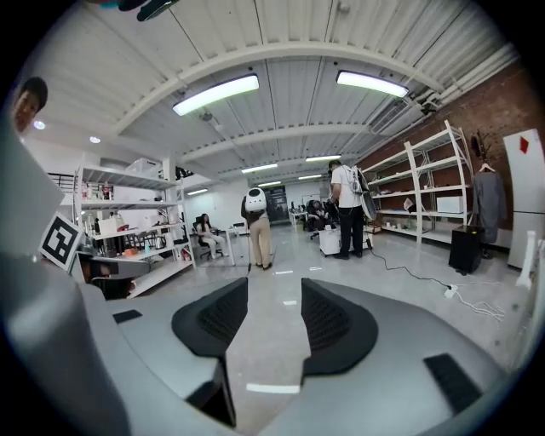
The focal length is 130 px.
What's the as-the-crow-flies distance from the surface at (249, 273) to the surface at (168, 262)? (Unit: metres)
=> 2.02 meters.
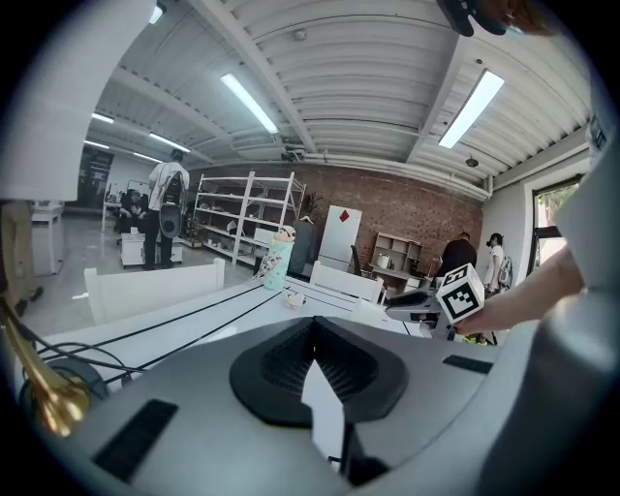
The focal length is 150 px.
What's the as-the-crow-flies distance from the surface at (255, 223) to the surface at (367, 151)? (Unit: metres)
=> 3.00 meters.
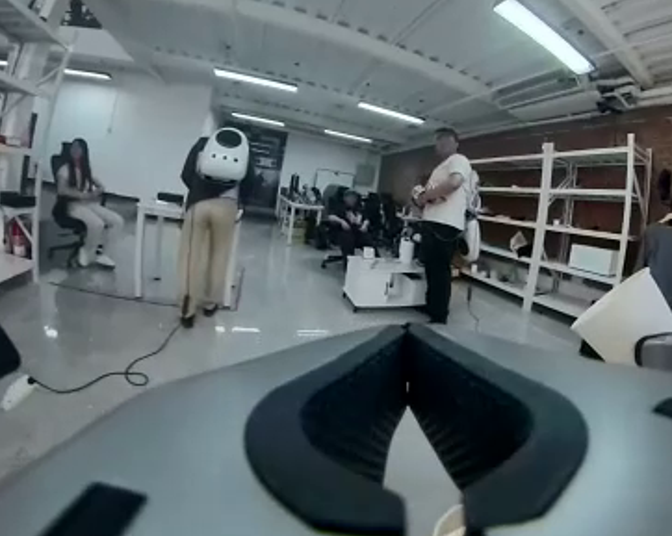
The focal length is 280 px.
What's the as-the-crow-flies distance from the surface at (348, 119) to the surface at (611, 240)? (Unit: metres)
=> 4.74 meters.
